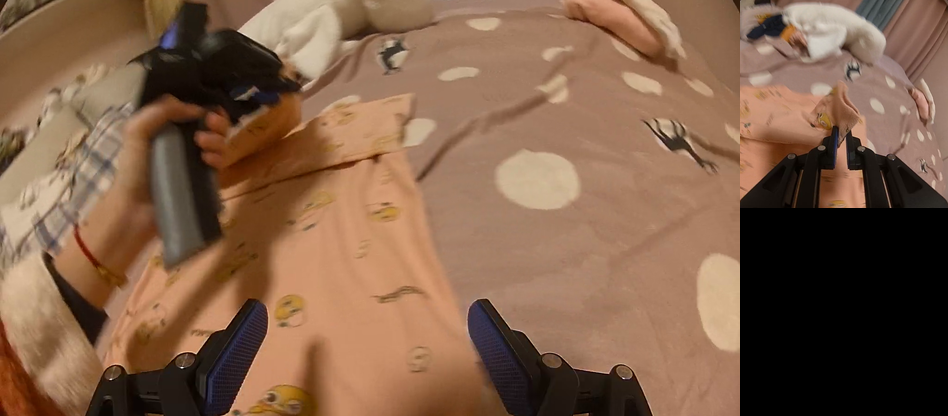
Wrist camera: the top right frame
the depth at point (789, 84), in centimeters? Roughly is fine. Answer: ~21 cm
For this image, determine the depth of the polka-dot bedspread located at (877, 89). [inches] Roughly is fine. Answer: ~14 in
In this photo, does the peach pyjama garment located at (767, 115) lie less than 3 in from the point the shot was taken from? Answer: no
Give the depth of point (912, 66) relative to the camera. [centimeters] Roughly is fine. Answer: ~106 cm
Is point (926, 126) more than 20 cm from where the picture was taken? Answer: yes
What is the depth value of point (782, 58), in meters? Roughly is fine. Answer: ~0.23 m
